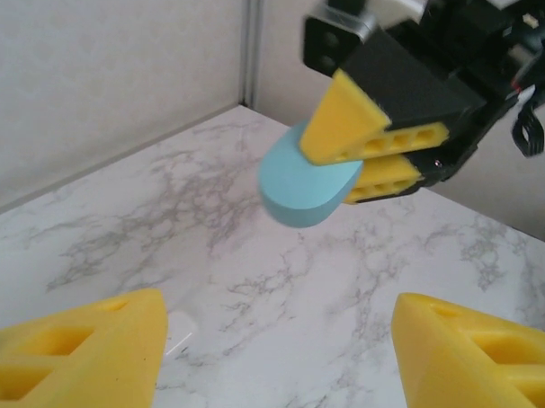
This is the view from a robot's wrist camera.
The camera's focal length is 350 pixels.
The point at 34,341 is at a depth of 64 millimeters.
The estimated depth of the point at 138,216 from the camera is 526 millimeters.
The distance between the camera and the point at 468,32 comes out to 151 millimeters.
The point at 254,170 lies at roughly 649 millimeters from the camera.
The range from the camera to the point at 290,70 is 800 millimeters.
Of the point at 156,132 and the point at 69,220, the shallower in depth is the point at 69,220.
